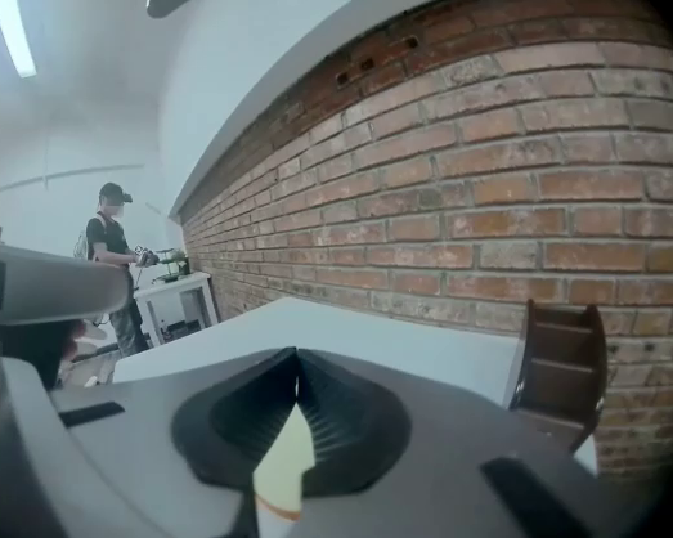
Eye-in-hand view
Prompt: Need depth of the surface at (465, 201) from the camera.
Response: 332 mm

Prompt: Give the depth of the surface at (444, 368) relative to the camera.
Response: 302 mm

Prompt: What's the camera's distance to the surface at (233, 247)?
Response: 947 mm

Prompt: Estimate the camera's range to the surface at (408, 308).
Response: 456 mm

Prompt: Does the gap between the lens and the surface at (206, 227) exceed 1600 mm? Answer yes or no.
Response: No

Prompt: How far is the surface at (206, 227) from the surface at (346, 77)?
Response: 1262 mm

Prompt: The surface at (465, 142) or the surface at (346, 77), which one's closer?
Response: The surface at (465, 142)

